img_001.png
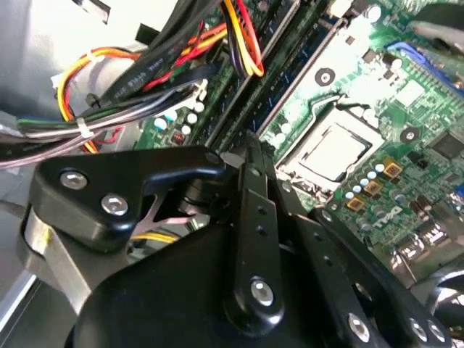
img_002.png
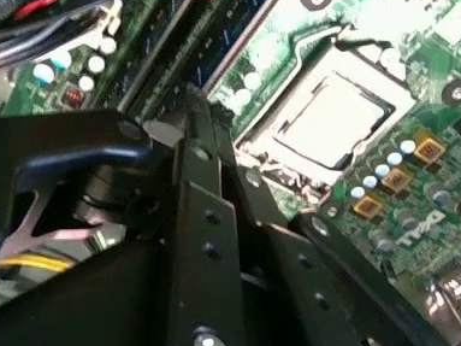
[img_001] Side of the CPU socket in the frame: right.
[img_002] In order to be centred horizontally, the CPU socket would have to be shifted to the left.
